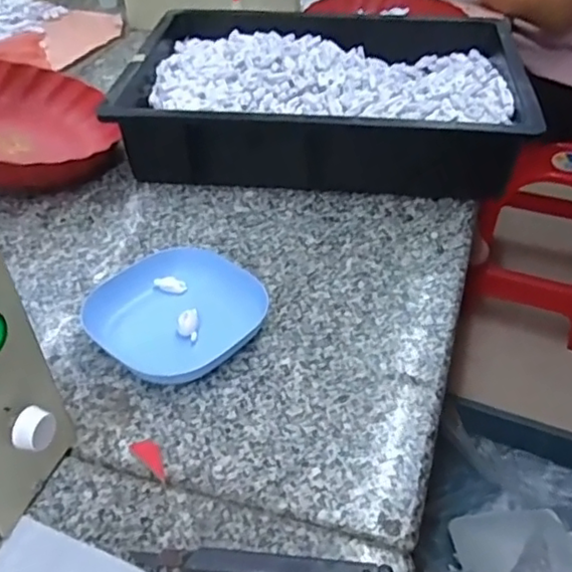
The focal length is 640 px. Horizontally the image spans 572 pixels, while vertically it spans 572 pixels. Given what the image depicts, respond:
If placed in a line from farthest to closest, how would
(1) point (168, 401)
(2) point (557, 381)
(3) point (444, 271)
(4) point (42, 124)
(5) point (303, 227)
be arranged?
(2) point (557, 381) → (4) point (42, 124) → (5) point (303, 227) → (3) point (444, 271) → (1) point (168, 401)

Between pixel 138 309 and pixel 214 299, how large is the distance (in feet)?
0.219

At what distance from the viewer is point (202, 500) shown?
0.425m

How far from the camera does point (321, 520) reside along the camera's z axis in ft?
1.354

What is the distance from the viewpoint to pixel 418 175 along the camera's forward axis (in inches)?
27.40

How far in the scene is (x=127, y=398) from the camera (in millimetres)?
498

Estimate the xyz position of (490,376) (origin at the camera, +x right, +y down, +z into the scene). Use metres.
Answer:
(0.552, 0.245, 1.711)

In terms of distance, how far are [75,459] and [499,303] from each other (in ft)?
4.614

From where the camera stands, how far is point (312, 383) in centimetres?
50.5

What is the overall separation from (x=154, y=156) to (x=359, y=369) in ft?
1.134

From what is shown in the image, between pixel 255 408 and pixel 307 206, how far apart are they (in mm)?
280

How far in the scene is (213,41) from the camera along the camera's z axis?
882 millimetres

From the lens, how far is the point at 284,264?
2.029ft

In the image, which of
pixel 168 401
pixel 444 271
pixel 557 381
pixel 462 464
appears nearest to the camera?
pixel 168 401

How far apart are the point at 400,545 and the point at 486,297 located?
133.1cm

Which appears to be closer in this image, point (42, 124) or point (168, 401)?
point (168, 401)

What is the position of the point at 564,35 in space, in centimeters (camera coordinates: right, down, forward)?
(50.3, -45.2, 116.3)

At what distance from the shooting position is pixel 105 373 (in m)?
0.517

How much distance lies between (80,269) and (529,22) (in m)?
0.954

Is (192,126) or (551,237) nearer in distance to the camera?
(192,126)

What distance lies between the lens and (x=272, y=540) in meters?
0.399

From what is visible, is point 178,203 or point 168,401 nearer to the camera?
point 168,401

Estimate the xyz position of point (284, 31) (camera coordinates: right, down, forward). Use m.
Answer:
(-0.001, -0.345, 0.879)
